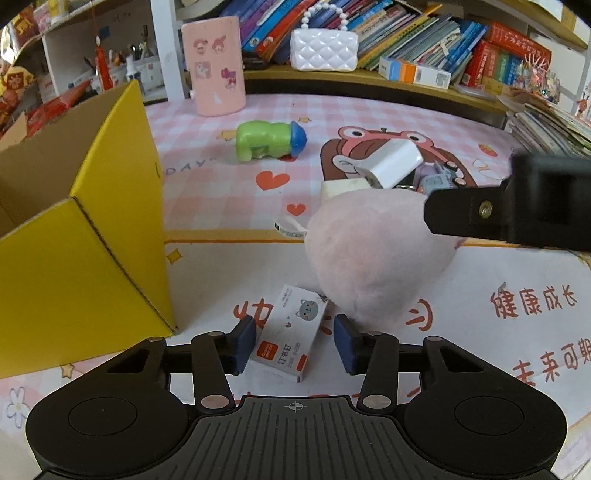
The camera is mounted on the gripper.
What's the distance between the point at (x=156, y=155) and the point at (x=398, y=182)? Answer in mm.

249 millimetres

Could you estimate how far the point at (x=275, y=237) is from the camera? Answer in mm.

218 millimetres

What distance separates the point at (x=398, y=182) from the camera? Answer in mm.

230 millimetres

Checking: how far is the point at (x=227, y=202) from my camera right now? Answer in mm.

246 millimetres

How far away does the point at (x=156, y=155) sit from the point where this was shot? Answer in mm.

258 millimetres

At what distance from the camera does the point at (x=495, y=113) appear? Answer in mm.

438 millimetres

